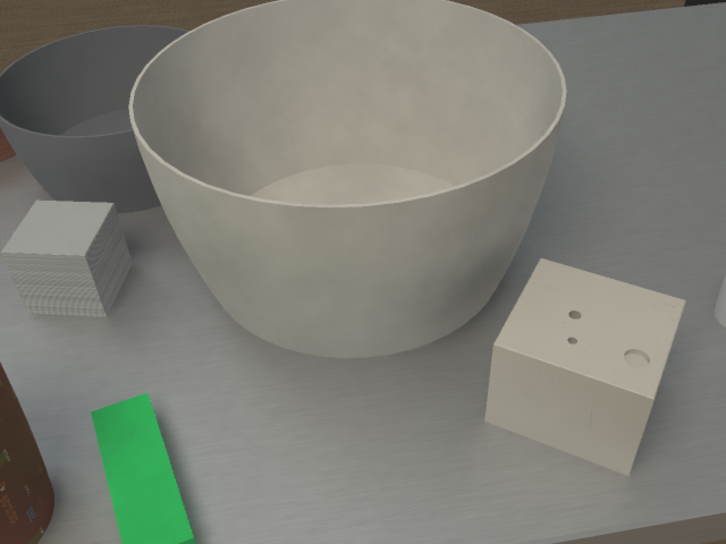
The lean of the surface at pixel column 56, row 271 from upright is 0°.
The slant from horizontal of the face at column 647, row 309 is 0°.
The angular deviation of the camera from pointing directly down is 48°.
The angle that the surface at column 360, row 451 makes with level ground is 0°.
